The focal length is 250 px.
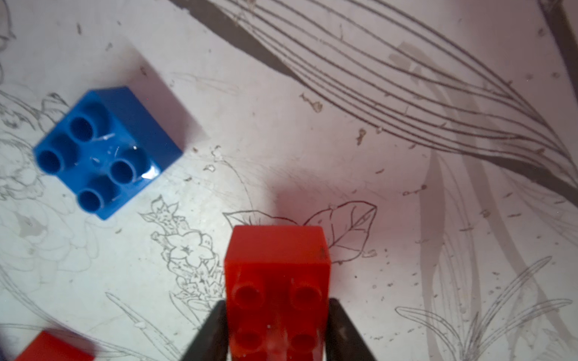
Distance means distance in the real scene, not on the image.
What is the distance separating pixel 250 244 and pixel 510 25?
0.112 m

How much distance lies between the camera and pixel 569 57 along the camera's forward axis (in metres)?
0.092

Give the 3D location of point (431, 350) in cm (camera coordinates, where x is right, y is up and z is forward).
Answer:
(7.7, -8.6, 14.3)

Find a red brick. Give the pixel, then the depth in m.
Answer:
[275, 300], 0.079 m

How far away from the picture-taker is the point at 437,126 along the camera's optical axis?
99 millimetres

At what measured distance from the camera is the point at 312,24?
8.5 centimetres

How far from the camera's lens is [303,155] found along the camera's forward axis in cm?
10.2

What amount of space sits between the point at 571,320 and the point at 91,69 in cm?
24.5

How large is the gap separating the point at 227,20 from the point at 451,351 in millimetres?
185

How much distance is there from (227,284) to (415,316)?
0.351ft

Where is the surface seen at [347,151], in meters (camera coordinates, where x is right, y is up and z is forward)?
(0.023, 0.011, 0.102)

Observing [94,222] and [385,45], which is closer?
[385,45]

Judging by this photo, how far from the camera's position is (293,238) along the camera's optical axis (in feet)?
0.285

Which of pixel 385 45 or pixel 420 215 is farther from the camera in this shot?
pixel 420 215

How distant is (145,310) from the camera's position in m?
0.129

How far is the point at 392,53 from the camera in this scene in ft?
0.293

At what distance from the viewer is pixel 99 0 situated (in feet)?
0.263
